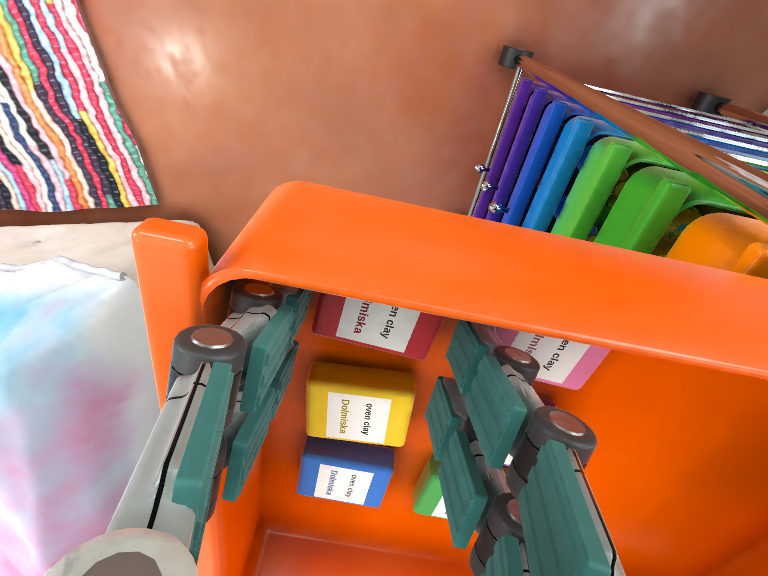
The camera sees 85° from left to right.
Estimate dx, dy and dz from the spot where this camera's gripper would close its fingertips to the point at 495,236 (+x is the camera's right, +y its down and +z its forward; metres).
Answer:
(0.043, -0.048, 0.001)

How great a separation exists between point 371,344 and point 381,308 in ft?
0.065

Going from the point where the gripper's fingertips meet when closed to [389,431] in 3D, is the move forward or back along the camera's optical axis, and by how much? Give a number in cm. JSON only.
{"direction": "forward", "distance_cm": 6.5}

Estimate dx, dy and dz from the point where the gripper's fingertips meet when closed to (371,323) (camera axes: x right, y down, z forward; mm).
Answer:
(-1, -15, 26)

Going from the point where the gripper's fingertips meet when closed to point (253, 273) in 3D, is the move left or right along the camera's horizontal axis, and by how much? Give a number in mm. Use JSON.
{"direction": "left", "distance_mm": 28}

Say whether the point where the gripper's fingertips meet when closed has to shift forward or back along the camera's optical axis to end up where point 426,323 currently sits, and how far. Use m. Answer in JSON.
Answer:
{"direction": "forward", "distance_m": 0.024}

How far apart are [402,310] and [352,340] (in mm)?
27

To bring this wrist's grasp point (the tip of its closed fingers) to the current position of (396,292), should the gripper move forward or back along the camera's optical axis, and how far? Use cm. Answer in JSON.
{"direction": "back", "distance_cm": 3.8}

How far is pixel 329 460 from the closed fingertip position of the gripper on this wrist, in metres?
0.109

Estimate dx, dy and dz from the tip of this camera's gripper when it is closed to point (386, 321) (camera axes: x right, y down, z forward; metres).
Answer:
(0.005, -0.016, 0.024)

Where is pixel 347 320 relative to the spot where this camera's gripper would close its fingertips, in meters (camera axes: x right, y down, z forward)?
(-0.011, -0.016, 0.025)

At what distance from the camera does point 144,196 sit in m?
0.881

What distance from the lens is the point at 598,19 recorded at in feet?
2.191

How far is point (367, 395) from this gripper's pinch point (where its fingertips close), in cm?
5.5

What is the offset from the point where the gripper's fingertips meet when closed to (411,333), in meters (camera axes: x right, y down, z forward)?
(0.016, -0.011, 0.027)

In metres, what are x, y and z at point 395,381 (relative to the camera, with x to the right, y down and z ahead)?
(0.006, 0.045, 0.201)

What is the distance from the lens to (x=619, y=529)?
281mm

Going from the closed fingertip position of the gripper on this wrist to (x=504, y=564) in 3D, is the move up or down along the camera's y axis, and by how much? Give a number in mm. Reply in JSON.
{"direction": "down", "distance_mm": 32}

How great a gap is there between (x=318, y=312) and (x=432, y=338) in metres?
0.048

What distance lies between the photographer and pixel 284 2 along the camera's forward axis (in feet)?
2.236
